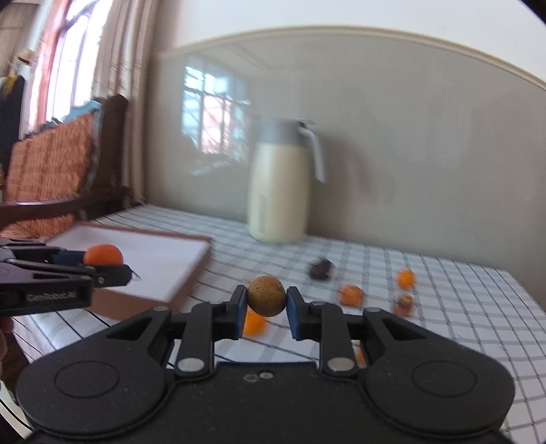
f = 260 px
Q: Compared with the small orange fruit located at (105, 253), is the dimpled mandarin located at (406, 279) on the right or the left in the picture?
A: Right
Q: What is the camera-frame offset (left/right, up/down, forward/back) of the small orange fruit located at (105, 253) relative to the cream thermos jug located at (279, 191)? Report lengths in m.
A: 0.161m left, 0.101m down and 0.341m back
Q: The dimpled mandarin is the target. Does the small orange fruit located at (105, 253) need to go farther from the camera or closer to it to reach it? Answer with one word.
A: Farther
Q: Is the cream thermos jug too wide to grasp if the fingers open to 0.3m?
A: No
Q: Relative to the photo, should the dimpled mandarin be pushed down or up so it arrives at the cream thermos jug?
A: Up
